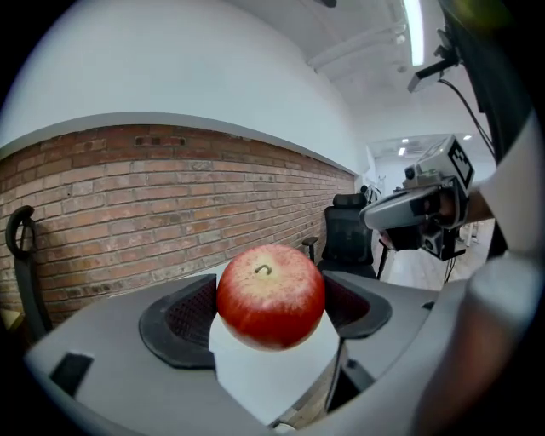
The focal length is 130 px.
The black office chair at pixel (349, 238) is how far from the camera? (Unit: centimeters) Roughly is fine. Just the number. 110
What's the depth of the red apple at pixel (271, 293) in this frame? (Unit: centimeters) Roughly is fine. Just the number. 6
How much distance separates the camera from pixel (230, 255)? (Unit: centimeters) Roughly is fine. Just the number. 65
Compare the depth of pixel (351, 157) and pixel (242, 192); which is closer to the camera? pixel (242, 192)
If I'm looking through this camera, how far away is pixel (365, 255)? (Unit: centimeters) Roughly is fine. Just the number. 98
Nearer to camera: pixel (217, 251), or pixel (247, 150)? pixel (217, 251)
